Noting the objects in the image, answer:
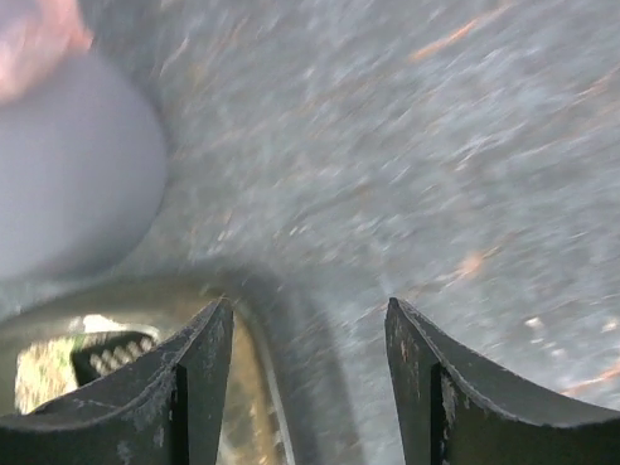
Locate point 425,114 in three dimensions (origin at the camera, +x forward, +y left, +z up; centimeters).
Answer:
(37.7, -8.8, 9.0)

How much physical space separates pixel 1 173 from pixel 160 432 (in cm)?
24.2

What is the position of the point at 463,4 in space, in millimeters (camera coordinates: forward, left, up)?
(386, -119, 177)

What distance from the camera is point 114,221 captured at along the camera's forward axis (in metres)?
0.374

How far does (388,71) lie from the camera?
0.391 metres

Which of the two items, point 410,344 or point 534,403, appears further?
point 410,344

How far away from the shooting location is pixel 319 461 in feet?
1.146

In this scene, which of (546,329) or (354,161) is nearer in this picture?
(546,329)

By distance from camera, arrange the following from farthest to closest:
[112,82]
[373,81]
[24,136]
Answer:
[373,81]
[112,82]
[24,136]

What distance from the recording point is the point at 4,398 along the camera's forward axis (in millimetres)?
398

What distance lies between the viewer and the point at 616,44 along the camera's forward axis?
0.350 metres

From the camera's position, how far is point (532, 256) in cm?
33.9

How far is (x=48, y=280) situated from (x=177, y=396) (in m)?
0.369

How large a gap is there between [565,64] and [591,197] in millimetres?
100

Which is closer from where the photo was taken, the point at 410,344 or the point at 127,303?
the point at 410,344

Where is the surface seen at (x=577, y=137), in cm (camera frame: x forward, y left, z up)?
(34.5, -18.9, 6.7)

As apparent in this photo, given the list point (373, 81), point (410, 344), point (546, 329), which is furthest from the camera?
point (373, 81)

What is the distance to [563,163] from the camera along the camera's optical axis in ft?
1.130

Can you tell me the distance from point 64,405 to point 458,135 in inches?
13.43

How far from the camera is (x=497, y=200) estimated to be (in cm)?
35.1

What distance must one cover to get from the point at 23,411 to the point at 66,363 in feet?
0.195

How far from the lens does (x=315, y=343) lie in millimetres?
366

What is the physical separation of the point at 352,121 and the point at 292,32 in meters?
0.099
